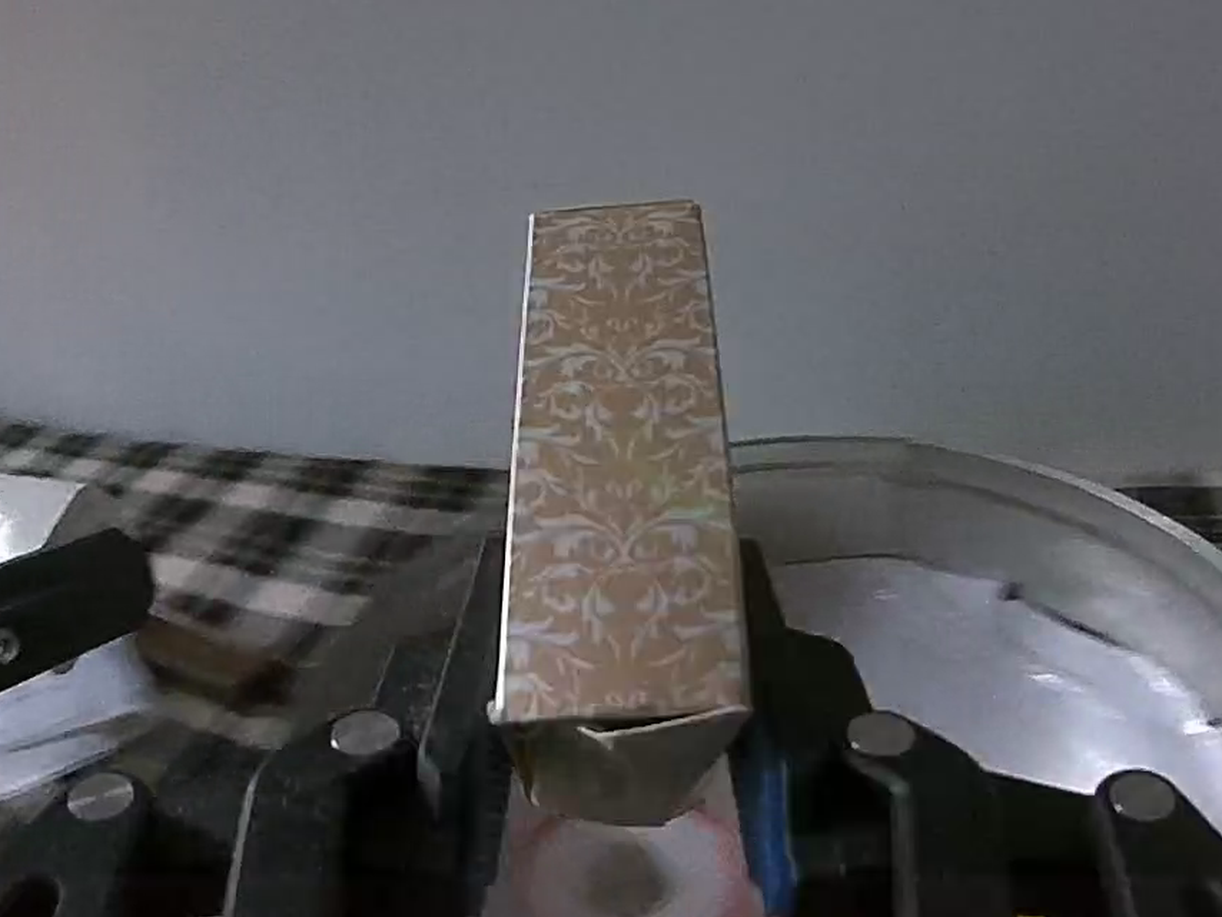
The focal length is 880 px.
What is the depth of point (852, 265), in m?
0.36
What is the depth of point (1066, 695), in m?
0.24
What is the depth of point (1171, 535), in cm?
22.1
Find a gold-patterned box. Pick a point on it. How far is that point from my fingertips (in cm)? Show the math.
Where the fingertips would meet: pixel (618, 582), depth: about 12.9 cm
Gold-patterned box: pixel (621, 621), depth: about 8.4 cm
Forward = object depth - fingertip depth = 8.4 - 12.9 = -4.5 cm
Right of the fingertips: about 0.0 cm
Down from the fingertips: about -0.9 cm
Distance = sqrt(forward^2 + right^2 + down^2) = sqrt((-4.5)^2 + 0.0^2 + (-0.9)^2) = 4.6 cm
